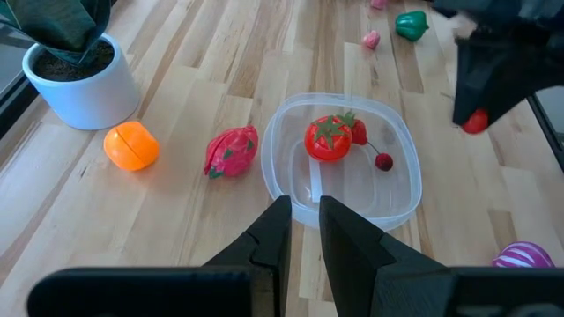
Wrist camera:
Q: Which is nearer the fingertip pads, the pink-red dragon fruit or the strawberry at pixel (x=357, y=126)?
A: the pink-red dragon fruit
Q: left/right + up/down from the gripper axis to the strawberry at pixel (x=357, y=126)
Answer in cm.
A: right 8.0 cm / down 2.4 cm
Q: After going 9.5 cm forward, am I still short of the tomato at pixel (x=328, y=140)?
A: yes
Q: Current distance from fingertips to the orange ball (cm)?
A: about 24.9 cm
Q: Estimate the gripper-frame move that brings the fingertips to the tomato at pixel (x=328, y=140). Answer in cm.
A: right 4.0 cm / down 3.4 cm / forward 22.5 cm
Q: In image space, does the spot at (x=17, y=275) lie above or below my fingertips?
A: below
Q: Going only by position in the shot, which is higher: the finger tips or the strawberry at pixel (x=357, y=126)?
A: the strawberry at pixel (x=357, y=126)
